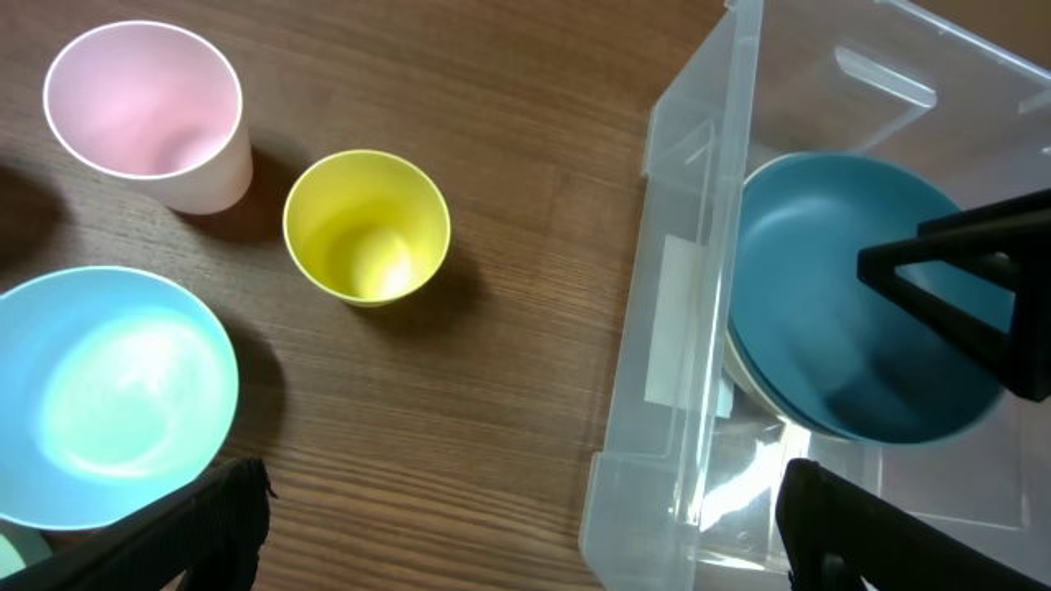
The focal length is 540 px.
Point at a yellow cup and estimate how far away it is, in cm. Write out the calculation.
Location: (367, 227)
Edge pixels: (309, 168), (425, 284)
Size in pixels = √((425 - 309)² + (284 - 168)²) = 164 px
True size ≈ 9.2 cm
Depth = focal length · true size / size in pixels = 540 · 9.2 / 164 = 30.3 cm
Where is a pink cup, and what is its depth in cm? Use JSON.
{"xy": [146, 112], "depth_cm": 28.4}
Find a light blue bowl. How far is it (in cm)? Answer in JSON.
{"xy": [105, 394], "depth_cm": 27.9}
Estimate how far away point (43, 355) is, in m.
0.267
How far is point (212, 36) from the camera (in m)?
0.330
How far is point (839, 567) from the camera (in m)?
0.081
